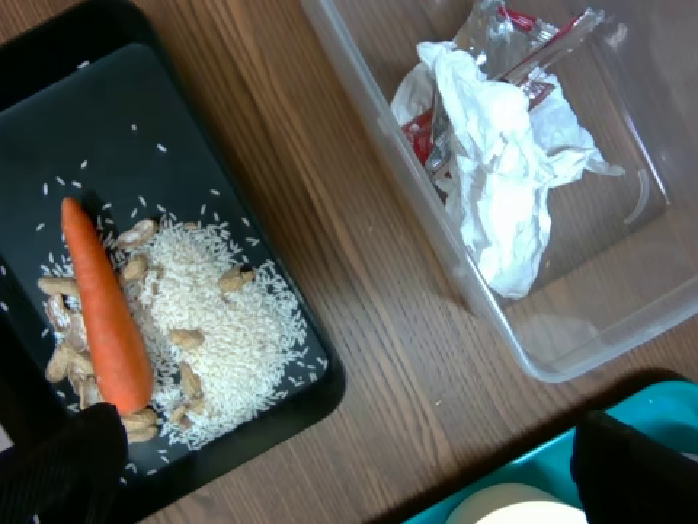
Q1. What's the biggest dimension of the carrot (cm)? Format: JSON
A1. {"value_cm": 13.3}

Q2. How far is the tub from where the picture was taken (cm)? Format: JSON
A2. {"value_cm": 23.2}

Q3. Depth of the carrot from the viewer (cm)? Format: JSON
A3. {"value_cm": 27.8}

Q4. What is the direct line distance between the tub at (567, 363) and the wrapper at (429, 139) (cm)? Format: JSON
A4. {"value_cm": 14.5}

